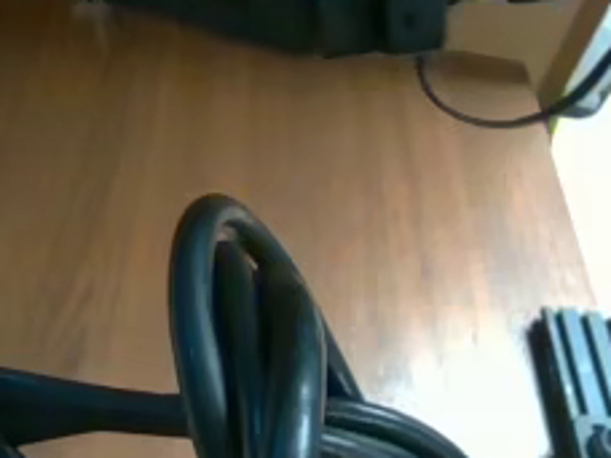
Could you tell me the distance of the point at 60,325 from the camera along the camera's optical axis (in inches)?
22.15

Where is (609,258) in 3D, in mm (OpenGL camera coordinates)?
(701, -72, -2018)

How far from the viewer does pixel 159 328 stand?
1.891ft

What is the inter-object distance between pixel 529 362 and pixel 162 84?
388 mm

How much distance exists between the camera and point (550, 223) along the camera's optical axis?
736 millimetres

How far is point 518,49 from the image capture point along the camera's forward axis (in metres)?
0.895

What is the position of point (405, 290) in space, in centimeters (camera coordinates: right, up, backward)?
(7.4, -4.7, -64.6)

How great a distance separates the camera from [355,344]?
0.600m

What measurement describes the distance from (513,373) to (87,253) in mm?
312

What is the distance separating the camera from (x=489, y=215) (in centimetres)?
72.5

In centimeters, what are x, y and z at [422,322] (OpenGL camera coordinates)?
(8.4, -6.9, -62.7)

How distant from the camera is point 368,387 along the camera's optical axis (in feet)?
1.888

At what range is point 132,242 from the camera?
628 mm

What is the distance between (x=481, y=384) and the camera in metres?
0.597

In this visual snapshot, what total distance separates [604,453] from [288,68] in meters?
0.452

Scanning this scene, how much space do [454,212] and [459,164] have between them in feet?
0.215

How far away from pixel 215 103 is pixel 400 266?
224mm

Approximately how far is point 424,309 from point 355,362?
0.257 feet
